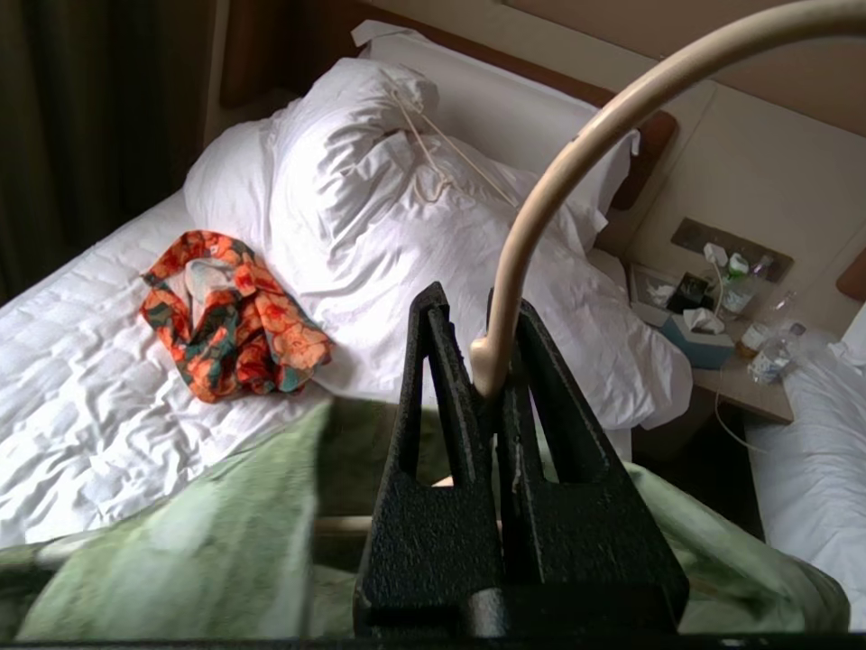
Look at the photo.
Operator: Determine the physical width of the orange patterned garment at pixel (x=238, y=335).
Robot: 8.9 inches
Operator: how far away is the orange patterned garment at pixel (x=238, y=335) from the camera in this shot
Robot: 38.7 inches
